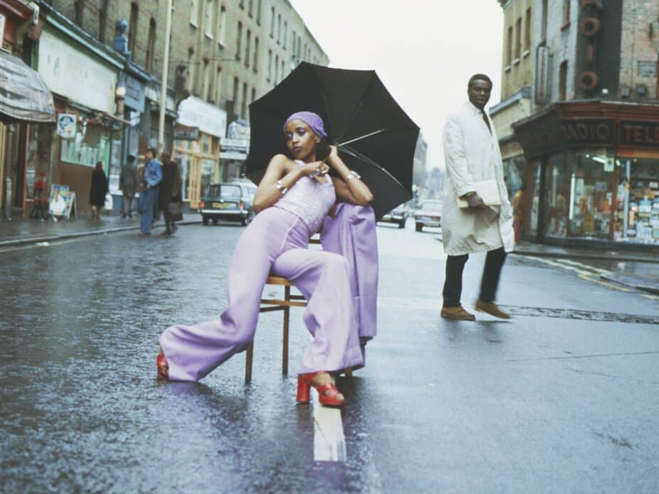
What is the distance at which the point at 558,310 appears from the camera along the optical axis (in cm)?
995

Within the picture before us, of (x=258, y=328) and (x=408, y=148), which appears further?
(x=258, y=328)

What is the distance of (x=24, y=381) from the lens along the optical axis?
4747mm

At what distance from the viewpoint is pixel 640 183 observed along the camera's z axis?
28200mm

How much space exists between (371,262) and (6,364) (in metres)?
2.08

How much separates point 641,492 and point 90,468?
6.44ft

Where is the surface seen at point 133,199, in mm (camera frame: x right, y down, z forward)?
(-6939, -1691, 33659)

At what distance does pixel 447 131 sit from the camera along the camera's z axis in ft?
28.0

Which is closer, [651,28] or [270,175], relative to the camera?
[270,175]

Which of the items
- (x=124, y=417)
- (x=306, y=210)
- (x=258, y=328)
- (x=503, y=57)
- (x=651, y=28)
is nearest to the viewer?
(x=124, y=417)

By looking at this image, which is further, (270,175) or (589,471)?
(270,175)

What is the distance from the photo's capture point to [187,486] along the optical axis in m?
3.18

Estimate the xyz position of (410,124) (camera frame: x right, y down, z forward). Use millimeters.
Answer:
(494, -741, 5773)

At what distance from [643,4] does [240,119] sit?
1147 inches

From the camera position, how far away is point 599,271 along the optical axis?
701 inches

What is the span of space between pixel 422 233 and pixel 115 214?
12.4m

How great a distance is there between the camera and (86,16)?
29.2 meters

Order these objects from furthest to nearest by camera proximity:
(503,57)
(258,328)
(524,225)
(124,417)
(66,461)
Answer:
(503,57)
(524,225)
(258,328)
(124,417)
(66,461)

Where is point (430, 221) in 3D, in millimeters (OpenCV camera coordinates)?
(4472, -1150, 42311)

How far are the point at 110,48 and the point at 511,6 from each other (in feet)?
56.9

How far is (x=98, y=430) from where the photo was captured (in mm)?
3852

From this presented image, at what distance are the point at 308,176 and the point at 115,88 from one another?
29.0 m

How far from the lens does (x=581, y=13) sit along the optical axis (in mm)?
28747
